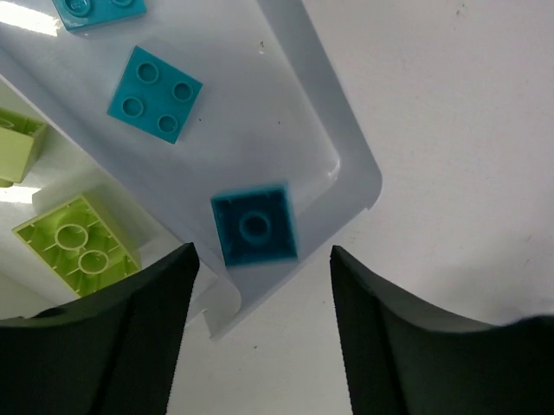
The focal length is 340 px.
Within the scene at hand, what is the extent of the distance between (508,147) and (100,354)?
1.133 ft

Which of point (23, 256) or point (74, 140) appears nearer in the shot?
point (74, 140)

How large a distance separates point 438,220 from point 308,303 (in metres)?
0.137

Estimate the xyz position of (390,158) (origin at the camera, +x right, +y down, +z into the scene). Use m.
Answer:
(0.084, -0.037, 0.246)

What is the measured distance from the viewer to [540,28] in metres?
0.258

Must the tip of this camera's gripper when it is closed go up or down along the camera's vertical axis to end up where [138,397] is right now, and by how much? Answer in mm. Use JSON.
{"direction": "down", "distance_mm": 33}

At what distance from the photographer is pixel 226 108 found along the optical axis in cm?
18.2

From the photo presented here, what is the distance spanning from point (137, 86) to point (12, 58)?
0.050 m

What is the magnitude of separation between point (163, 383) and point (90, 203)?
0.279ft

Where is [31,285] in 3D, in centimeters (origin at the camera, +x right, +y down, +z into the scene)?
(-12.5, 3.9, 17.2)

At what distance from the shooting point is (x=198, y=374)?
9.79 inches

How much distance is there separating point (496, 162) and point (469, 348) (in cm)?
31.2

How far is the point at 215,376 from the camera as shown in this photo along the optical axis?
256 mm

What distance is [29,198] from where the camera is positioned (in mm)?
158

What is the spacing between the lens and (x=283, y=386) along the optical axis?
0.294 m

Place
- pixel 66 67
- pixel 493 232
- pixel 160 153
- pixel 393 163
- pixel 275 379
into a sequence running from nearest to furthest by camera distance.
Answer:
1. pixel 66 67
2. pixel 160 153
3. pixel 393 163
4. pixel 275 379
5. pixel 493 232

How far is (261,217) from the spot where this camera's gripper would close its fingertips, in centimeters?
3.4

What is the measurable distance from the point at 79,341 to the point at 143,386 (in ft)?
0.127

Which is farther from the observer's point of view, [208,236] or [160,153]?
[208,236]

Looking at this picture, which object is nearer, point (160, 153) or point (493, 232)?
point (160, 153)

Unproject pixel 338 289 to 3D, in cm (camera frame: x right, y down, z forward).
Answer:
(2.4, 3.1, 13.0)

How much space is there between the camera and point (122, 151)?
168mm

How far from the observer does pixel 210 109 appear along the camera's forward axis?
0.587 feet

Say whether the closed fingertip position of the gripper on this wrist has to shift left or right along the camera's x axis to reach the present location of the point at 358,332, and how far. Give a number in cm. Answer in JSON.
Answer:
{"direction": "right", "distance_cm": 3.0}

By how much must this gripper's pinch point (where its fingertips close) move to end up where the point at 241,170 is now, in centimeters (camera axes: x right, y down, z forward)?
(-1.5, -4.1, 5.0)

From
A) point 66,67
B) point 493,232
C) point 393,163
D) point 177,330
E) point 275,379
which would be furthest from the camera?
point 493,232

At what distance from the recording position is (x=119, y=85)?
0.460ft
